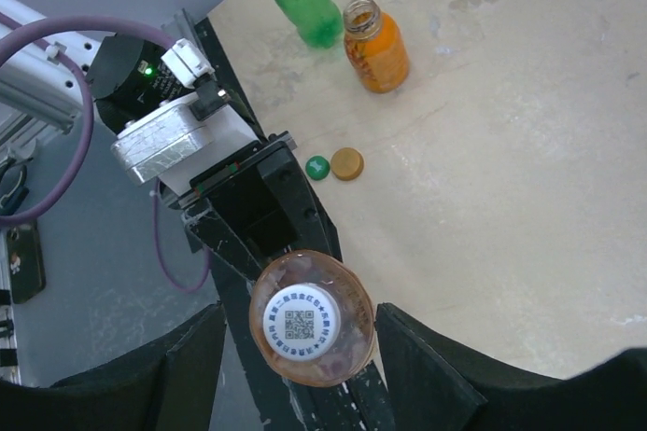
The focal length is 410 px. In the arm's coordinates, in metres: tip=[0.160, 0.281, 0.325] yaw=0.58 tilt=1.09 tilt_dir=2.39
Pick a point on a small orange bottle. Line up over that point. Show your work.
Small orange bottle: at (372, 34)
Spot straight below the gripper: (426, 329)
Offset right in the image ≈ -0.011 m
Offset up in the image ≈ 0.292 m
Image right, in the arm's axes = (cos(yaw), sin(yaw)) = (cos(0.58), sin(0.58)) = (0.836, 0.548)
Image up, in the arm's axes = (-sin(yaw), cos(yaw)) = (-0.548, 0.836)
Move = offset right × image right + offset up × image up = -0.011 × (0.836, 0.548) + 0.292 × (-0.548, 0.836) = (-0.169, 0.238) m
Goal = tip + move = (0.160, 0.281) + (-0.169, 0.238) = (-0.009, 0.519) m
Distance to move = √((-0.169)² + 0.238²) = 0.292 m
Already lined up (within 0.02 m)? 0.292 ≥ 0.02, so no
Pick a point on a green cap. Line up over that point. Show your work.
Green cap: at (317, 165)
Spot straight below the gripper: (426, 329)
Offset right in the image ≈ -0.112 m
Offset up in the image ≈ 0.200 m
Image right, in the arm's axes = (cos(yaw), sin(yaw)) = (cos(0.58), sin(0.58)) = (0.836, 0.548)
Image up, in the arm's axes = (-sin(yaw), cos(yaw)) = (-0.548, 0.836)
Move = offset right × image right + offset up × image up = -0.112 × (0.836, 0.548) + 0.200 × (-0.548, 0.836) = (-0.203, 0.106) m
Goal = tip + move = (0.160, 0.281) + (-0.203, 0.106) = (-0.043, 0.387) m
Distance to move = √((-0.203)² + 0.106²) = 0.229 m
Already lined up (within 0.02 m)? 0.229 ≥ 0.02, so no
